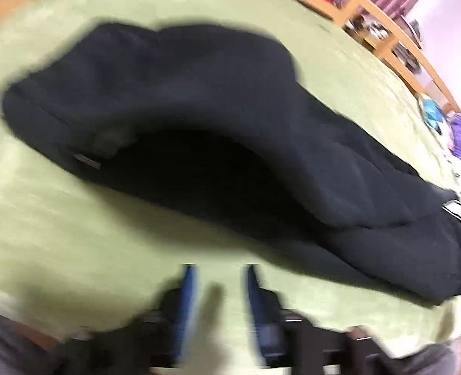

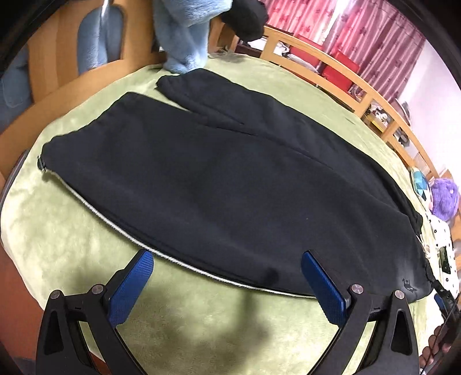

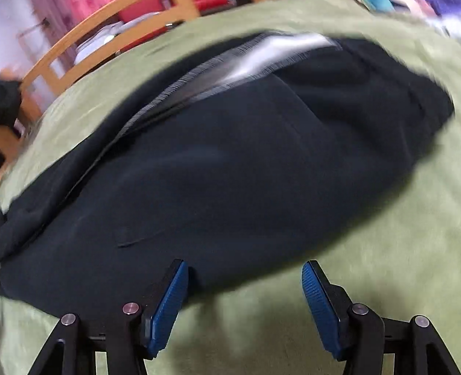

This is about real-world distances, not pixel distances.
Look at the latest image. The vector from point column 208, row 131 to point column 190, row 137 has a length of 1.6 cm.
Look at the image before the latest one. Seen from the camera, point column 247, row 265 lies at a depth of 16.0 cm.
